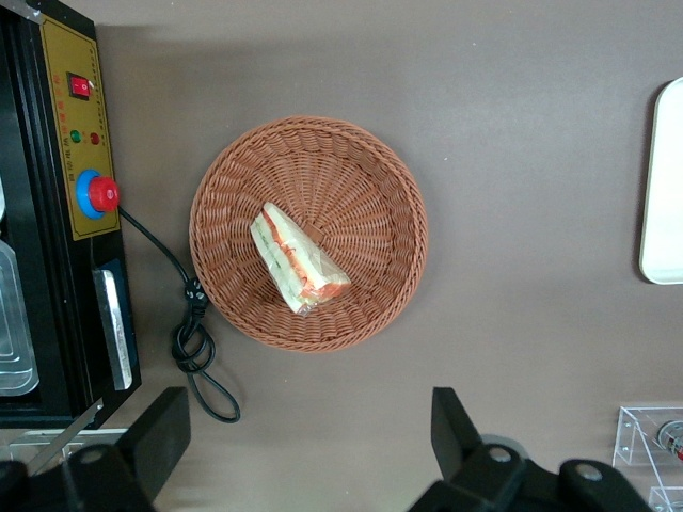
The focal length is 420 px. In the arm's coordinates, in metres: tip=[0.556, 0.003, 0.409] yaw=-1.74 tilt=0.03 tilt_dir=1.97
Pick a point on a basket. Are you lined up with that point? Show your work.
Basket: pixel (343, 186)
Spot straight below the gripper: (341, 247)
Offset right in the image ≈ 0.004 m
Offset up in the image ≈ 0.080 m
Image right, in the arm's axes = (cos(yaw), sin(yaw)) = (cos(-1.74), sin(-1.74)) = (-0.168, -0.986)
Image up, in the arm's axes = (-sin(yaw), cos(yaw)) = (0.986, -0.168)
Move = offset right · image right + offset up · image up = 0.004 · (-0.168, -0.986) + 0.080 · (0.986, -0.168) = (0.078, -0.017) m
Target = tip + move = (0.556, 0.003) + (0.078, -0.017) = (0.634, -0.014) m
Distance to move = √(0.078² + (-0.017)²) = 0.080 m
Lined up (within 0.02 m)? 0.080 ≥ 0.02, so no
